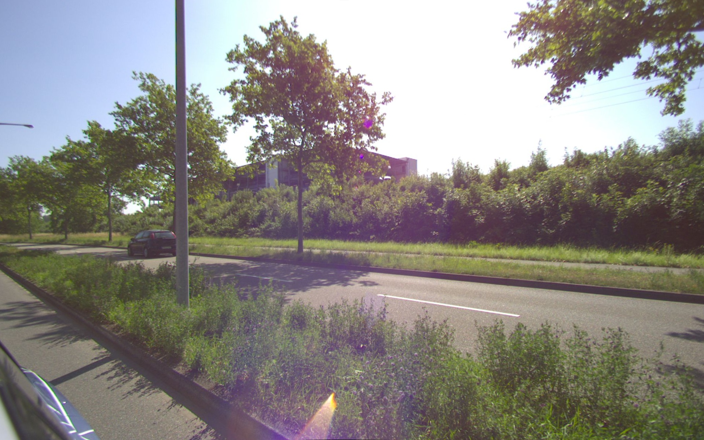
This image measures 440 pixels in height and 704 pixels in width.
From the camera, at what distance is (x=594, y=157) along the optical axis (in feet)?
82.9

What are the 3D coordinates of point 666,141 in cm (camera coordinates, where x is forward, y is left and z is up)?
(2325, -2036, 479)

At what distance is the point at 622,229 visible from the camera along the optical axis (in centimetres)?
1739

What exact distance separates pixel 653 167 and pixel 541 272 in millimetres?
15220

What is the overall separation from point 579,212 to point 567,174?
11.0 feet

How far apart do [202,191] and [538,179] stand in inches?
936

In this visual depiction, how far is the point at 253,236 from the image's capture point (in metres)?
37.5

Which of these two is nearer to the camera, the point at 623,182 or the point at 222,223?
the point at 623,182

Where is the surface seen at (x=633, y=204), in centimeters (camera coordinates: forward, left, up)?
(1733, -1358, 64)

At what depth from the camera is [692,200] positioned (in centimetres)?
1606

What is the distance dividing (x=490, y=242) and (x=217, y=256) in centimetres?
1572

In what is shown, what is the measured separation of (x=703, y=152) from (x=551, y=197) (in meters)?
8.21

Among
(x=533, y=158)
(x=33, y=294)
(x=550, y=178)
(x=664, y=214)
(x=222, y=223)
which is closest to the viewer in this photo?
(x=33, y=294)

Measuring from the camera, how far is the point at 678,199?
678 inches

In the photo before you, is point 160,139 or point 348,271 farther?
point 160,139

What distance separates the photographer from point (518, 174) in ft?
85.5

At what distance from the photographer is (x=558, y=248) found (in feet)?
58.7

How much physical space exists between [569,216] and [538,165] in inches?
340

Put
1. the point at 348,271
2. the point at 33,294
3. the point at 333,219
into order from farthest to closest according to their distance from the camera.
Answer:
1. the point at 333,219
2. the point at 348,271
3. the point at 33,294

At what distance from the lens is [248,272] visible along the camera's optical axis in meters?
12.4

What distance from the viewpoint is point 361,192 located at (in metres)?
34.4

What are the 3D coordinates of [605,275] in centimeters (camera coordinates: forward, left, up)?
(889, -630, -135)

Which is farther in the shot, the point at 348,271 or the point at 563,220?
the point at 563,220
